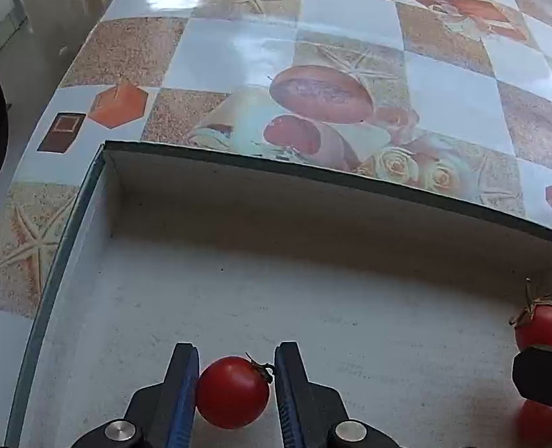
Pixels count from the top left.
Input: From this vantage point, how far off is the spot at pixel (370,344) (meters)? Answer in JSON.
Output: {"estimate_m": 0.15}
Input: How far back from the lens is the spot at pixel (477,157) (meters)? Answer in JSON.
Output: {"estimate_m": 0.19}
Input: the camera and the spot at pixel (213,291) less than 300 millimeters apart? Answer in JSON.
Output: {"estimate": true}
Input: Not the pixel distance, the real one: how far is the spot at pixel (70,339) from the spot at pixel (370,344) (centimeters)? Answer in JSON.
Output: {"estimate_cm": 11}
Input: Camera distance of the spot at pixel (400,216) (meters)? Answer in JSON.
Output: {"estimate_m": 0.15}
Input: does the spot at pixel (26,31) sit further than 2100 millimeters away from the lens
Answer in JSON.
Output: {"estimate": false}
